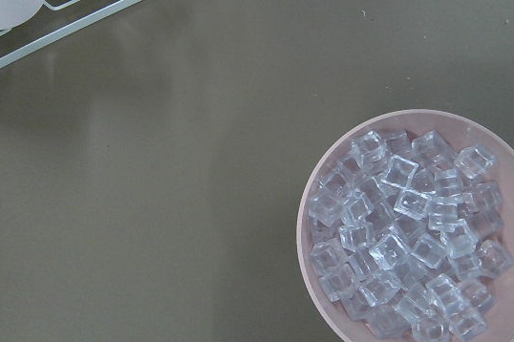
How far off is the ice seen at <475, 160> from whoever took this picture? 0.373 m.
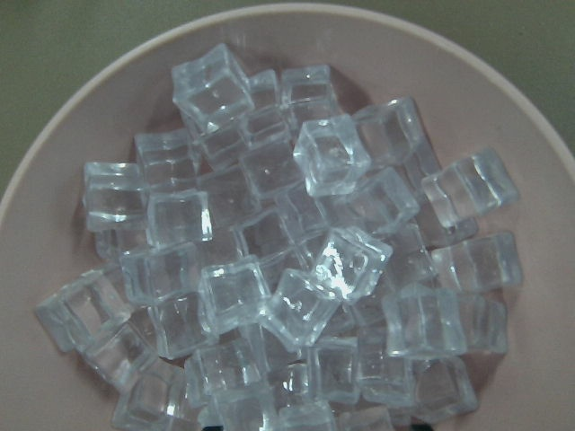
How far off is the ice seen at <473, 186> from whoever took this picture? 0.150 m.
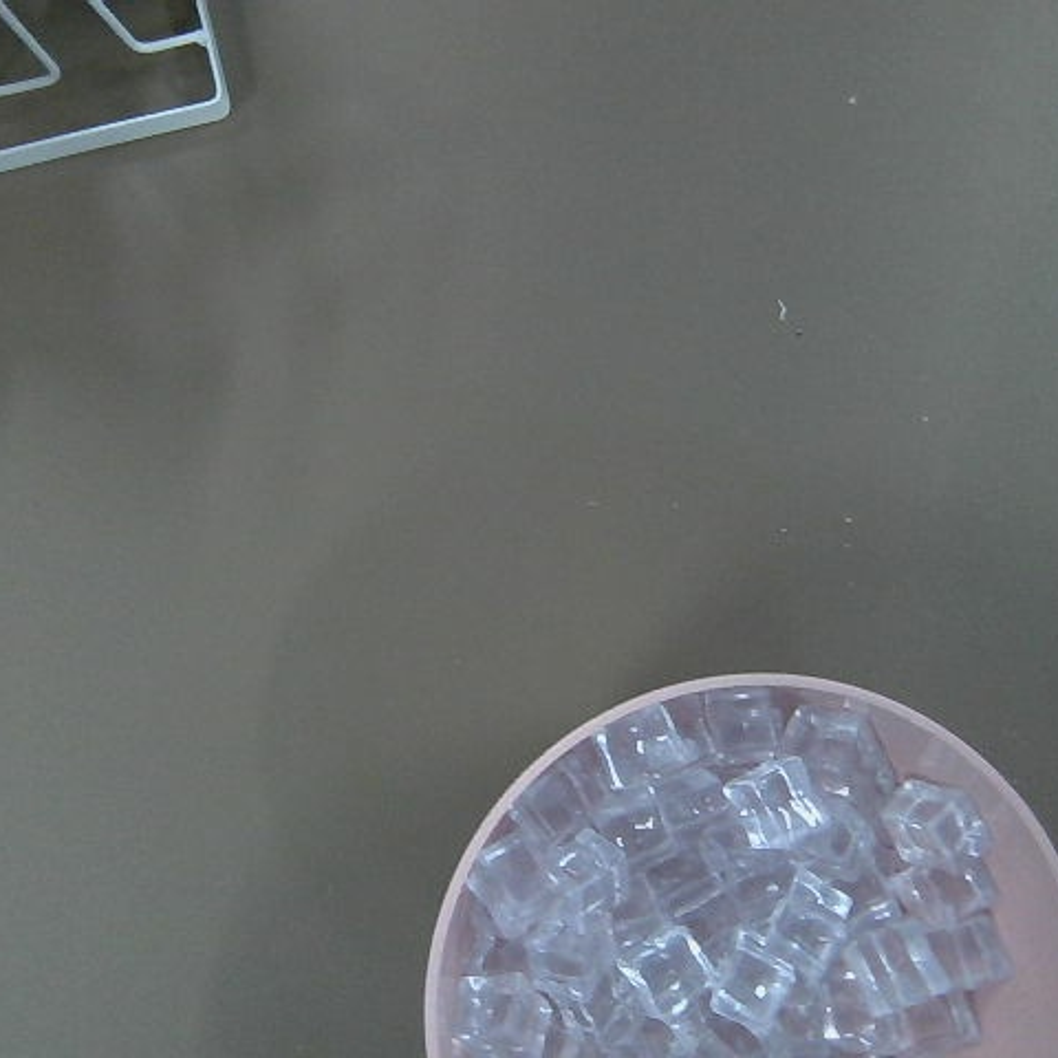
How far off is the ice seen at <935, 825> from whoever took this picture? 0.329 m.
